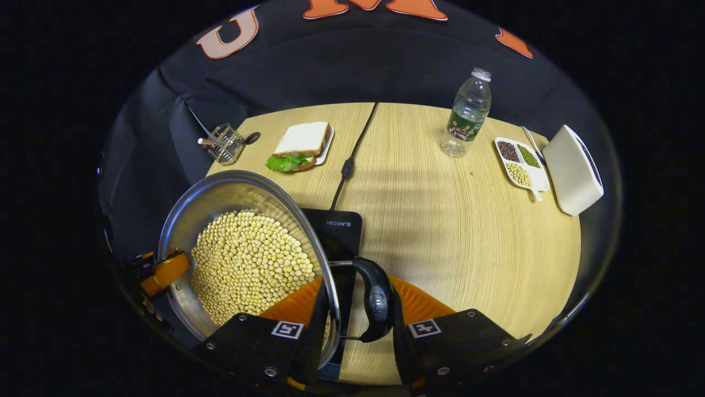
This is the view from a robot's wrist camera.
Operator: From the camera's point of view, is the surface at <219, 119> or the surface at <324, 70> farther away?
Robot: surface at <219, 119>
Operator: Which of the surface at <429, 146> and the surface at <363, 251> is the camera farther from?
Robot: surface at <429, 146>
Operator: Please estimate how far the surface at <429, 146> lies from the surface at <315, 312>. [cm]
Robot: 39.0
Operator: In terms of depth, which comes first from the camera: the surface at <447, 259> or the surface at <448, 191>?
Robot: surface at <447, 259>
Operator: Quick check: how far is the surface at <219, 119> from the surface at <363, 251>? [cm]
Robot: 88.4
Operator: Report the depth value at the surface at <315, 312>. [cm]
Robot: 8.5
